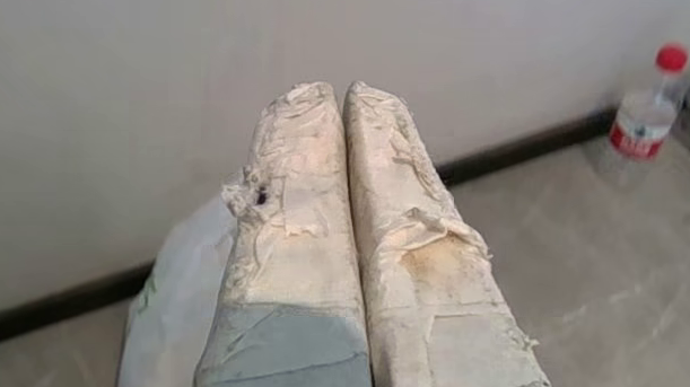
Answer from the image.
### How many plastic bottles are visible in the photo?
One bottle

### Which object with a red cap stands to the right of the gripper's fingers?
A clear bottle with a red label

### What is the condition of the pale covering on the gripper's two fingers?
The covering is worn, wrinkled and frayed.

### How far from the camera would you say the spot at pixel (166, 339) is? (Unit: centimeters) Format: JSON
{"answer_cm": 65.9}

